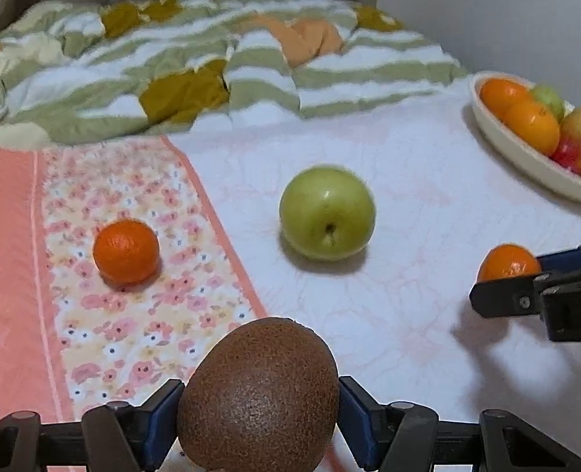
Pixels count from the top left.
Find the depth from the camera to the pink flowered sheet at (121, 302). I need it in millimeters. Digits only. 217
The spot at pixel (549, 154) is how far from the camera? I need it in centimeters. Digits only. 34.8
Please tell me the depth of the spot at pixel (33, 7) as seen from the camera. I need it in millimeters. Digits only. 943
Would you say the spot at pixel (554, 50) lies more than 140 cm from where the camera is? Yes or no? no
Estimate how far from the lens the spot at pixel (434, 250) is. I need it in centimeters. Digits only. 27.4
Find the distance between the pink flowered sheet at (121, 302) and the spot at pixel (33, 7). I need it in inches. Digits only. 46.9
